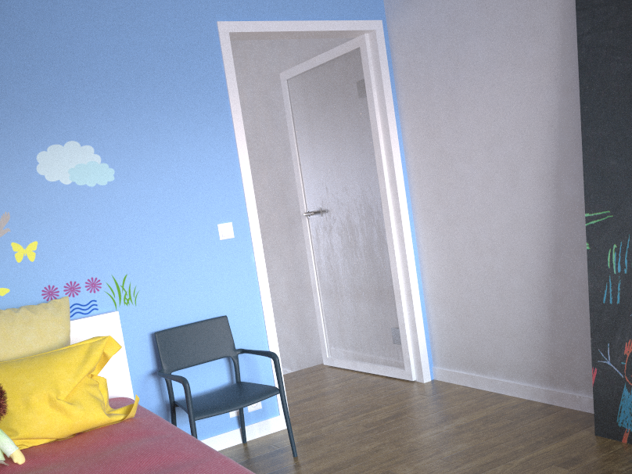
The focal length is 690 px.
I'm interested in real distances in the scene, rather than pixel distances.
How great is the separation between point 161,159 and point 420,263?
167 cm

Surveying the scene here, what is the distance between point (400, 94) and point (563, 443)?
2.12 meters

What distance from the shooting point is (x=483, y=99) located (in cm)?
354

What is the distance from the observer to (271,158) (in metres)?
5.51

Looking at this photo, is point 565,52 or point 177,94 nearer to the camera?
point 565,52

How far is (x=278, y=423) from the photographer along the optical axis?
3.61 meters

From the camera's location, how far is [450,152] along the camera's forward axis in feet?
12.4

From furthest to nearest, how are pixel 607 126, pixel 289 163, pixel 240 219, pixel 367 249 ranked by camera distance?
pixel 289 163 → pixel 367 249 → pixel 240 219 → pixel 607 126

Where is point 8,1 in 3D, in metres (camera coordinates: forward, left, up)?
(3.02, 1.34, 1.02)

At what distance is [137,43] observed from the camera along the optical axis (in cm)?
331

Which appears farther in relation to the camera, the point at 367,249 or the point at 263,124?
the point at 263,124

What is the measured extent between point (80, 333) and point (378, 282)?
193 centimetres

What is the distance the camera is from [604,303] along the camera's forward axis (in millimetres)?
2899

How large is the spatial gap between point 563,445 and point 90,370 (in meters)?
1.95

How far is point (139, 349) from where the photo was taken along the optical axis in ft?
10.7

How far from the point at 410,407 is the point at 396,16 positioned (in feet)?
7.14

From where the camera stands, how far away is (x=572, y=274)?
3.23 metres

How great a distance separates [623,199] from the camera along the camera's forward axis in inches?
111

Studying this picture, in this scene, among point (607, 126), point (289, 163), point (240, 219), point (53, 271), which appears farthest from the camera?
point (289, 163)

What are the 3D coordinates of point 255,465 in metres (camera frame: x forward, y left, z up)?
(3.15, 0.28, -1.06)

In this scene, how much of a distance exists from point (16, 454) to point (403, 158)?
106 inches

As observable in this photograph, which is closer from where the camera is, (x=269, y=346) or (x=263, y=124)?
(x=269, y=346)

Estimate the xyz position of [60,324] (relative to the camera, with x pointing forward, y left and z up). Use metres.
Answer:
(2.83, 1.06, -0.36)
